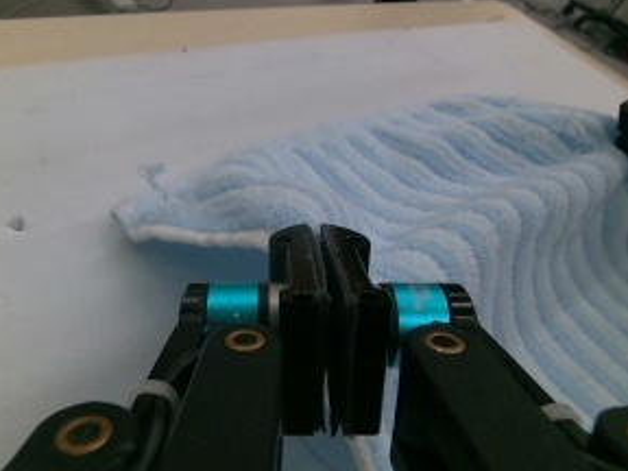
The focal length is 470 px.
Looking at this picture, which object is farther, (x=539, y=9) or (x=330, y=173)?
(x=539, y=9)

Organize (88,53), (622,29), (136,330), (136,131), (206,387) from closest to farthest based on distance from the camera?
(206,387)
(136,330)
(136,131)
(88,53)
(622,29)

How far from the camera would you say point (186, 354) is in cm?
7.4

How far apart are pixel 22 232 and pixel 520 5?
11.469 feet

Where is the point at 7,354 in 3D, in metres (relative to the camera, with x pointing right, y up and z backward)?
(-0.086, -0.033, -0.123)

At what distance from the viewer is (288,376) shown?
0.08 meters

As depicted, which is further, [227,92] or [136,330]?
[227,92]

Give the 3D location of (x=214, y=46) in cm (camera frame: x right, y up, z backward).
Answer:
(-5.9, 11.2, -27.7)

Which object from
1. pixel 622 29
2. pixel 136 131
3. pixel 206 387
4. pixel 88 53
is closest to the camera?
pixel 206 387

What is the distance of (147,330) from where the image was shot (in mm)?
143

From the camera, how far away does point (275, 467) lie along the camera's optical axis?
0.05m

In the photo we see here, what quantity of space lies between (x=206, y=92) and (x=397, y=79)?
14.8 centimetres

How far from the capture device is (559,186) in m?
0.22

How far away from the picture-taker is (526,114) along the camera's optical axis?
0.24 metres

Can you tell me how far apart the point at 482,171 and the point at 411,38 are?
0.22 metres

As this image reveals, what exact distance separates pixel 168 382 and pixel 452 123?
0.675ft

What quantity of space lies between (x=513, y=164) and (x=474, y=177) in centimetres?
2.4

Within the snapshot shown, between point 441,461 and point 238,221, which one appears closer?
point 441,461

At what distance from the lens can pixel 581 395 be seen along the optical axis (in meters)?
0.19

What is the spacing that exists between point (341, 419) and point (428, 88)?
0.974ft

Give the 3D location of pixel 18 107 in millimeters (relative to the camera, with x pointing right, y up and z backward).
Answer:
(-125, 54, -188)

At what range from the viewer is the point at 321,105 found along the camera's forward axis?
273 millimetres

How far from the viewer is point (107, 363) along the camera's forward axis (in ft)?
0.43
